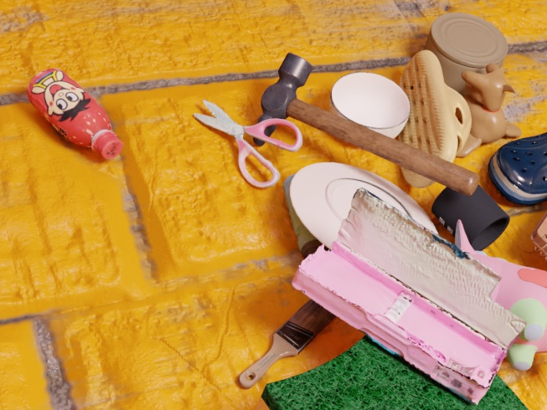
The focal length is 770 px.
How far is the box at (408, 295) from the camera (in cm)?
78.5
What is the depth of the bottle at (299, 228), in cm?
96.5
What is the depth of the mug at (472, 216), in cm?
102.4
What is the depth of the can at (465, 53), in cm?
120.5
